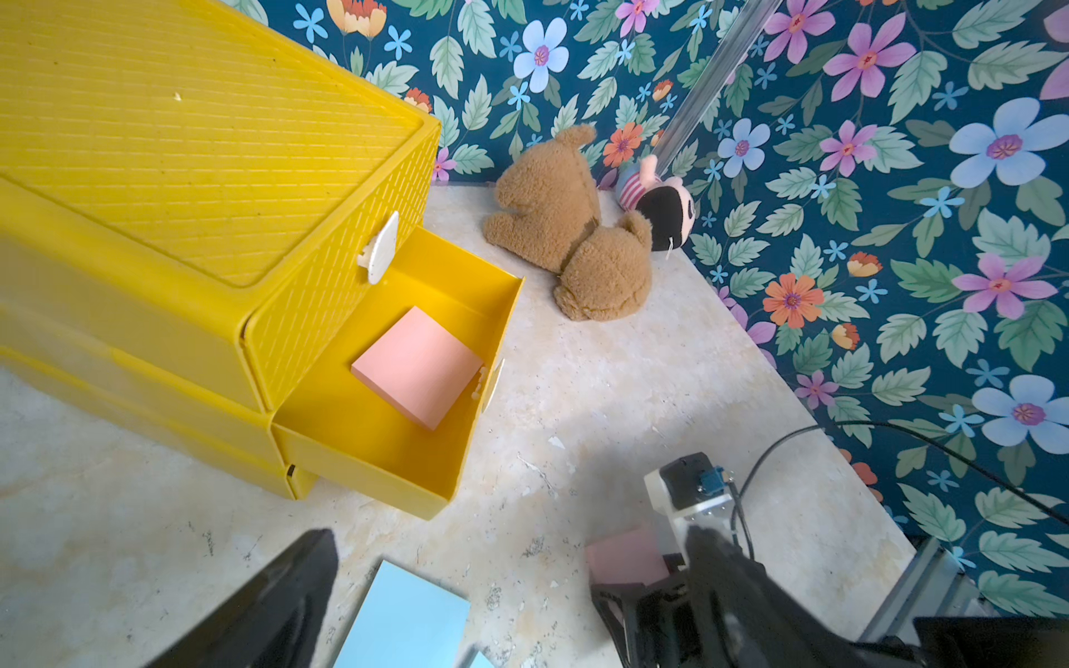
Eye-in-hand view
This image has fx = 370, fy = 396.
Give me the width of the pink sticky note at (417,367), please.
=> 75 millimeters
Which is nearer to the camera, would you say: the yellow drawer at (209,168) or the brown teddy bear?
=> The yellow drawer
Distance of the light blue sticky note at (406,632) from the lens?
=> 271 millimeters
